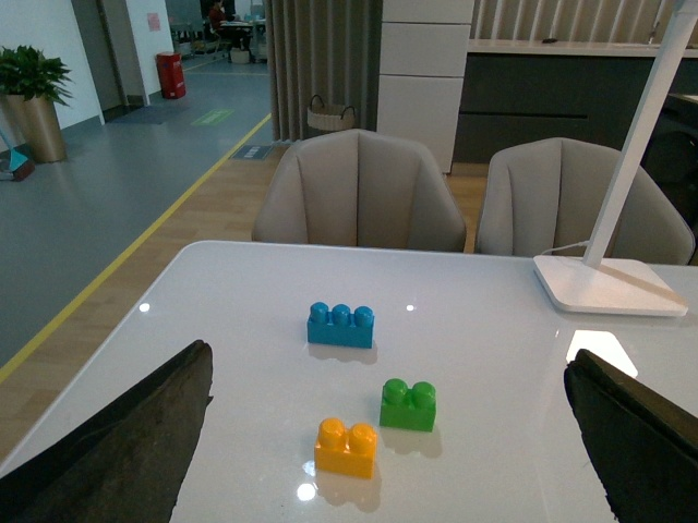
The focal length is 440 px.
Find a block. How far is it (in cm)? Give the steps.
Position in the image: (345, 451)
Endpoints: (315, 442), (375, 452)
Size in the image = sqrt((375 - 315)^2 + (452 - 442)^2) = 61 px
Real size: about 6.3 cm
Depth = focal length * real size / size in the image = 440 * 6.3 / 61 = 45.4 cm
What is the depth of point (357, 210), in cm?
104.2
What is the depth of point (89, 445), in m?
0.066
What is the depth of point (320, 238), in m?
1.057
